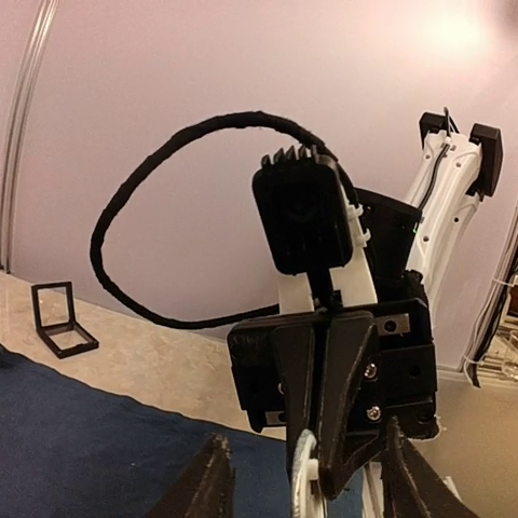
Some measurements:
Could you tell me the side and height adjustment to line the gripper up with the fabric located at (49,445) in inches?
left: 9.9 inches; down: 8.2 inches

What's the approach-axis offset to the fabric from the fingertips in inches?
4.7 inches

